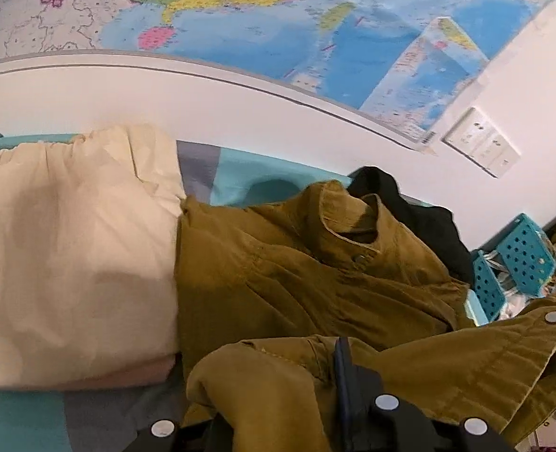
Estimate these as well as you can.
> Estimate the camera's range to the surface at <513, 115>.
37.4 cm
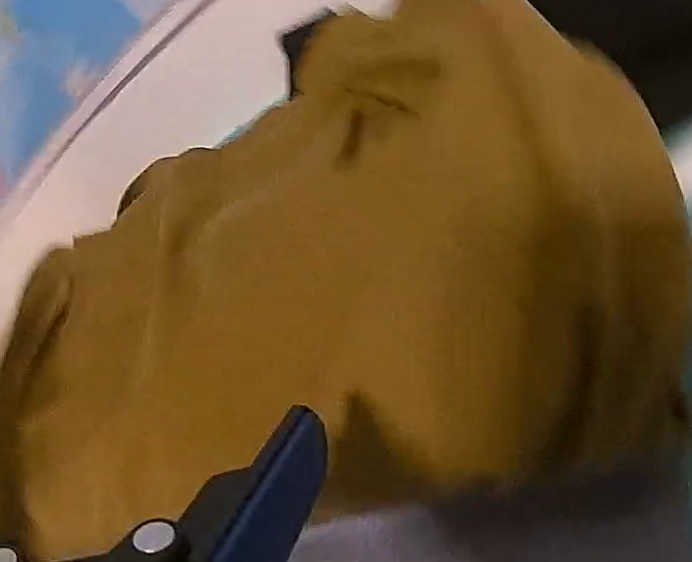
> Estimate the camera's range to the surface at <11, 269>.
64.5 cm
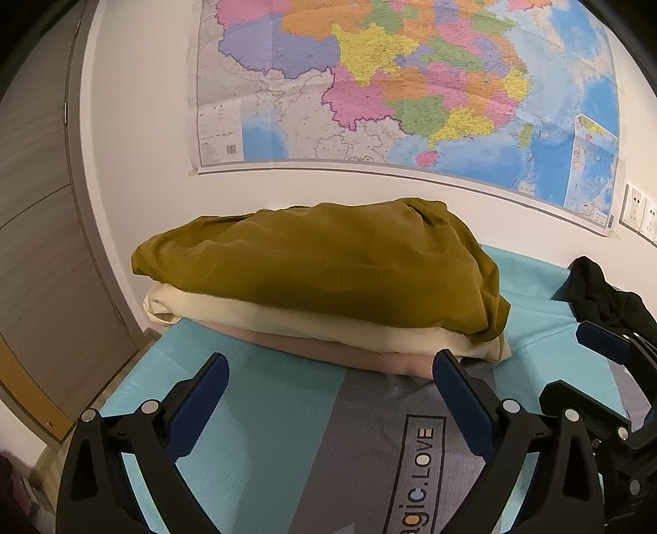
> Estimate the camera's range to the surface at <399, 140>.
35.8 cm
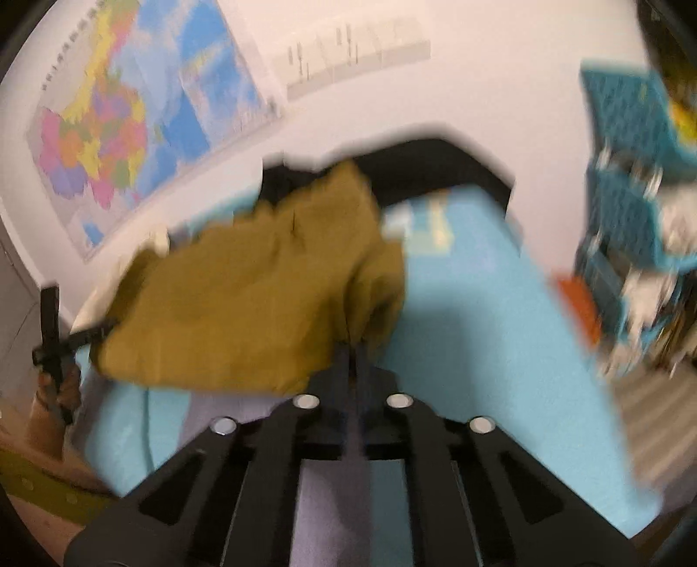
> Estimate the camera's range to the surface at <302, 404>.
7.5 cm
